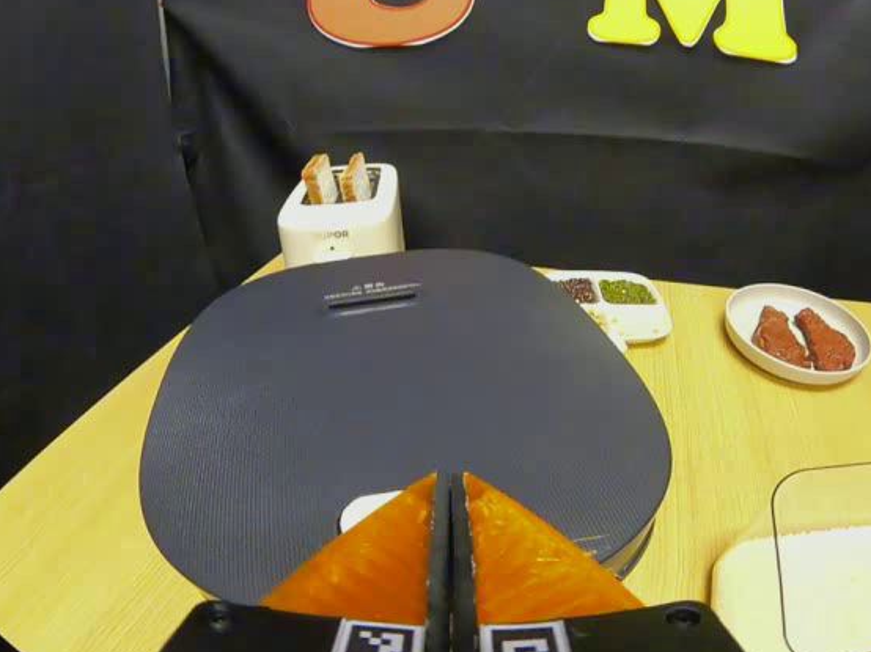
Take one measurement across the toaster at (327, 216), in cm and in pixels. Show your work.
True size ≈ 12.2 cm
Endpoints: (276, 224), (399, 205)
Apparent size = √((399 - 276)² + (224 - 205)²) = 124 px
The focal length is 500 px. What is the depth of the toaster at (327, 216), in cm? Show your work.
Depth = focal length · true size / apparent size = 500 · 12.2 / 124 = 49.2 cm
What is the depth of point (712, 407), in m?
0.42
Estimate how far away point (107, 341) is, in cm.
69.0
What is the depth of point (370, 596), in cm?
7.9
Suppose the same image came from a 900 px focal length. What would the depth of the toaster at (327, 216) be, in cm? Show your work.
Depth = focal length · true size / apparent size = 900 · 12.2 / 124 = 88.5 cm
